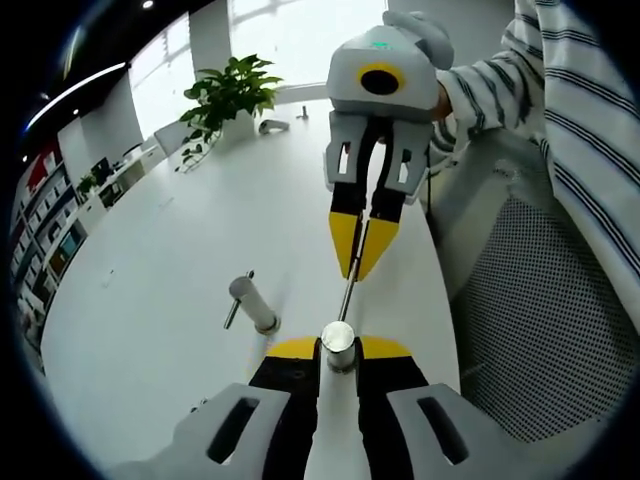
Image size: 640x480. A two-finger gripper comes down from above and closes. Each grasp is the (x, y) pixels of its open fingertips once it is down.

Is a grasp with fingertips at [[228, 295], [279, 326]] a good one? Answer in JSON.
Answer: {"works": true}

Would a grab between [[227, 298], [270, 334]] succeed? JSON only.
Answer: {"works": true}

